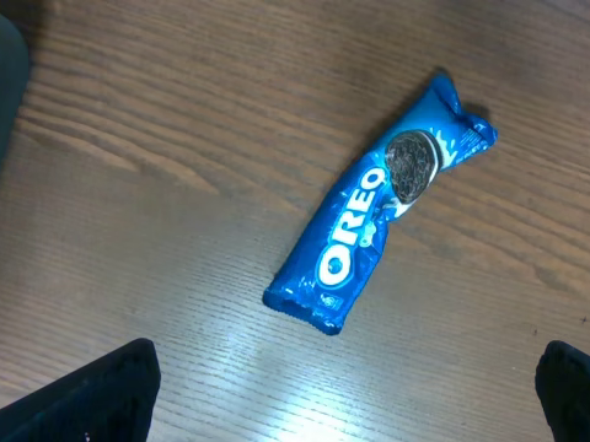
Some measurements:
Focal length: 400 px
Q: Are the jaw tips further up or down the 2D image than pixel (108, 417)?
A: Up
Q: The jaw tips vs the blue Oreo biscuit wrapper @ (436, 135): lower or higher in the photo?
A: Lower
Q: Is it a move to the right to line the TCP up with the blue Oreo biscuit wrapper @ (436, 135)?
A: Yes
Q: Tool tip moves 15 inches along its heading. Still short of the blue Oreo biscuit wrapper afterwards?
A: No
